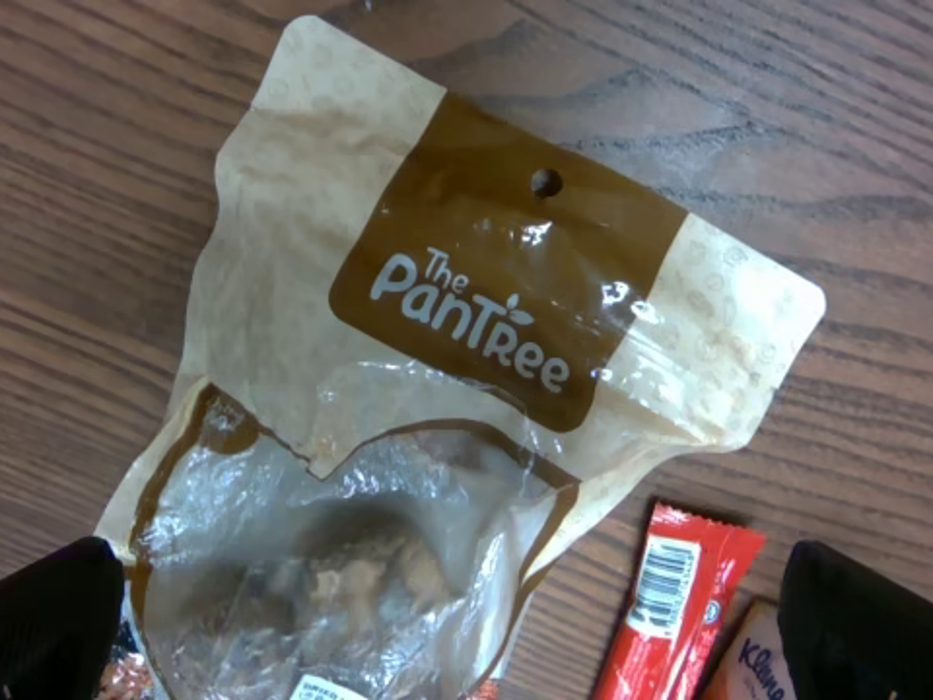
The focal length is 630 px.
If the robot picked up the printed barcode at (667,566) and carried it over to the tan PanTree snack bag at (483,331), would it move up or down in the image?
up

With the printed barcode as the reference, is the tan PanTree snack bag at (483,331) to its left or right in the image?
left

Where the tan PanTree snack bag at (483,331) is the reference, is the packet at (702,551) right or left of it in the photo?
right

Compared to the packet, which way vertically is the tan PanTree snack bag at (483,331) in the image, down or up?
up

